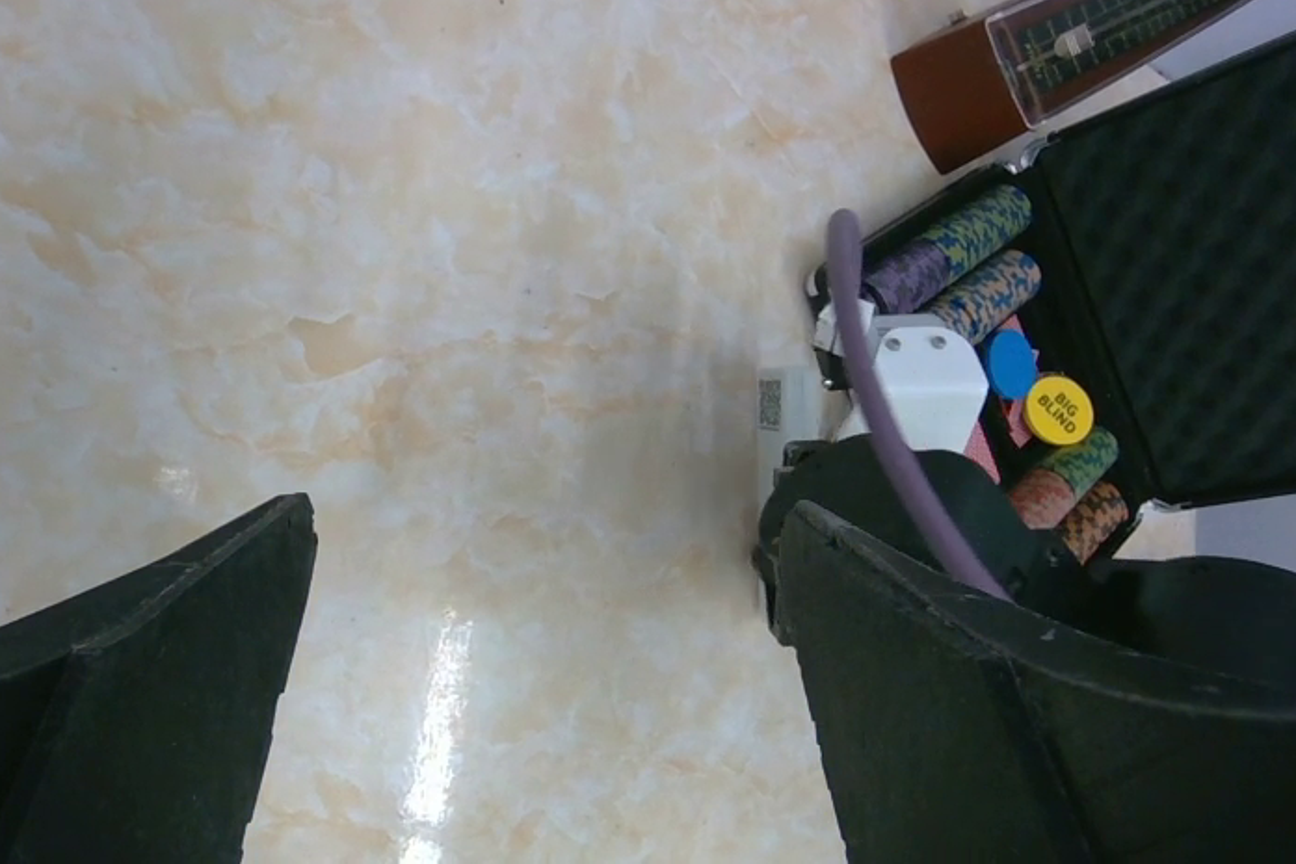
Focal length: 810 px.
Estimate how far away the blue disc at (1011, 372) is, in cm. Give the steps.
Physical size ~ 4.8 cm
Edge pixels: (1011, 331), (1011, 398)
Size in pixels = 398 - 331 = 67 px
Depth = focal length * physical size / size in pixels = 810 * 4.8 / 67 = 58.0 cm
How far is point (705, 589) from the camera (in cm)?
45.9
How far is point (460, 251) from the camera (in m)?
0.404
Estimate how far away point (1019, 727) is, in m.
0.082
